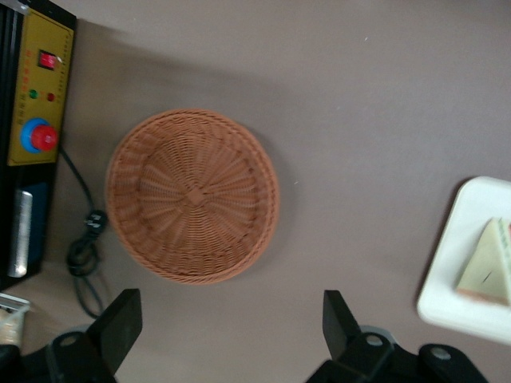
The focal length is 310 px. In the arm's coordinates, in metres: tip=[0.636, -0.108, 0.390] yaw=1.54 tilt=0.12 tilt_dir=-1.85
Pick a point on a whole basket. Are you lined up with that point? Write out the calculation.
Whole basket: at (192, 196)
Where the gripper would land: (273, 200)
Gap right in the image ≈ -0.144 m
Gap up in the image ≈ -0.001 m
Image right, in the arm's axes = (cos(yaw), sin(yaw)) = (cos(1.54), sin(1.54)) = (0.031, 1.000)
Image up, in the arm's axes = (-sin(yaw), cos(yaw)) = (-1.000, 0.031)
Move = gap right · image right + gap up · image up = -0.144 · (0.031, 1.000) + (-0.001) · (-1.000, 0.031) = (-0.003, -0.144) m
New position = tip + move = (0.636, -0.108) + (-0.003, -0.144) = (0.633, -0.252) m
Distance to move = √((-0.003)² + (-0.144)²) = 0.144 m
Lined up (within 0.02 m)? 0.144 ≥ 0.02, so no
